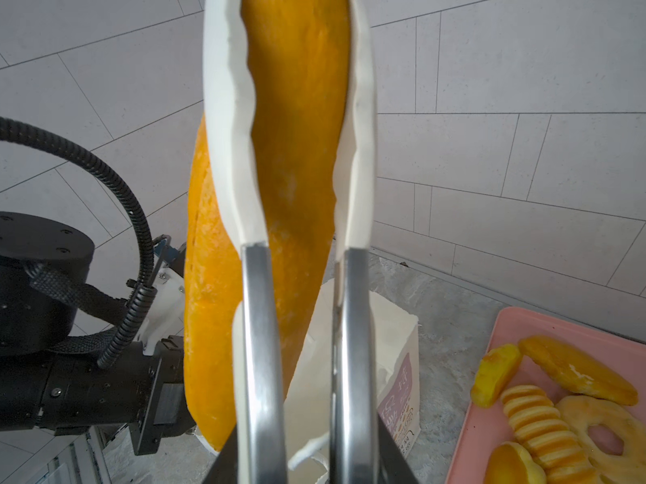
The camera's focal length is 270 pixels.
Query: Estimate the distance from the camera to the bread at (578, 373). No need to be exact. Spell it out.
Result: forty centimetres
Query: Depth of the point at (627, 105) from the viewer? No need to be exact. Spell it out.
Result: thirty-six centimetres
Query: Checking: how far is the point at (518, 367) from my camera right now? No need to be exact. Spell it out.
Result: forty-six centimetres
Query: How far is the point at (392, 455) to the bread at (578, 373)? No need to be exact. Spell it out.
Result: forty-nine centimetres
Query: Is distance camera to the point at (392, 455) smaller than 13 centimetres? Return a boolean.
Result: true
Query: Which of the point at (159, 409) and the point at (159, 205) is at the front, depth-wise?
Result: the point at (159, 409)
